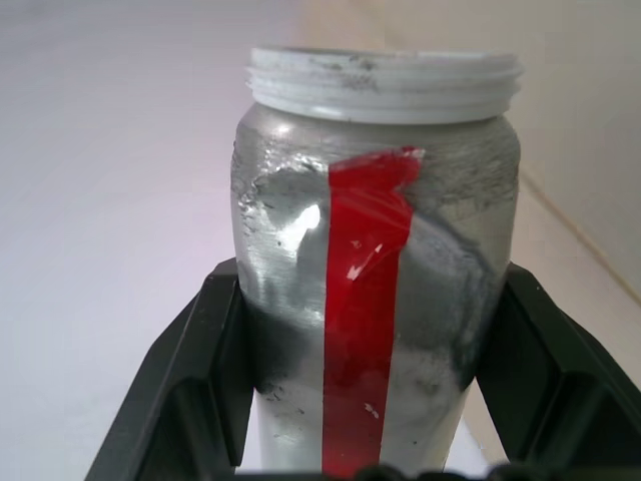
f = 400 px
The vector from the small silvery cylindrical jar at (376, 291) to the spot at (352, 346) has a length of 0.011 m.
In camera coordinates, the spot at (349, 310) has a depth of 0.062 m.
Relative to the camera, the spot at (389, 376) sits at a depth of 0.067 m.
